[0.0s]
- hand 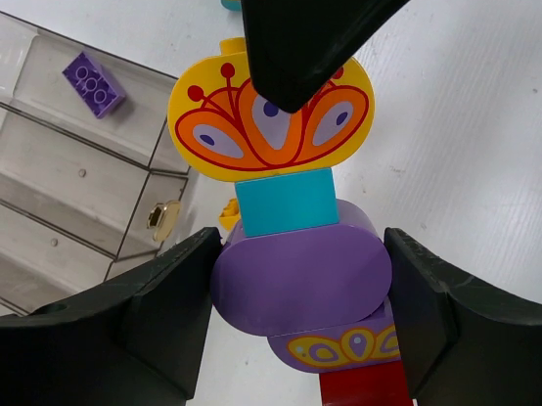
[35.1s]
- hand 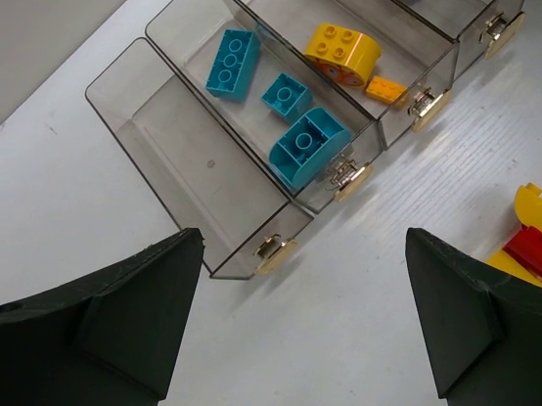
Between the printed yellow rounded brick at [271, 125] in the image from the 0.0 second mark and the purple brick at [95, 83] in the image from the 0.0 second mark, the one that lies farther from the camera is the purple brick.
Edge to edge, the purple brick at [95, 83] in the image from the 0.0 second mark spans 3.5 centimeters.
